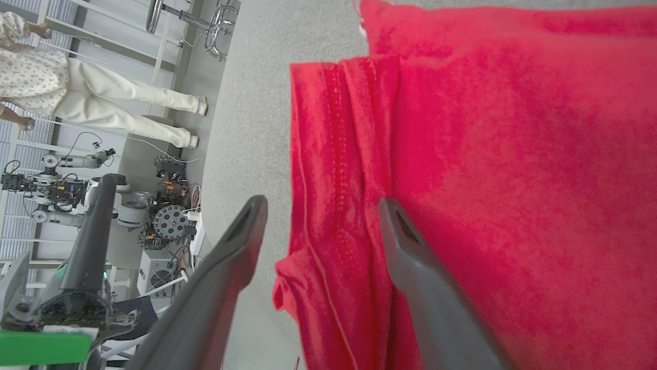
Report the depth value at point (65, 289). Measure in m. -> It's 0.189 m away.
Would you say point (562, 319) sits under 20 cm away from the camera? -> yes
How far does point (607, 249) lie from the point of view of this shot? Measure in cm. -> About 8.1 cm from the camera.
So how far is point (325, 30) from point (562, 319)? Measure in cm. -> My estimate is 20.3 cm.
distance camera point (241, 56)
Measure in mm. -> Roughly 335 mm.
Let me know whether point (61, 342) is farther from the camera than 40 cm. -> no
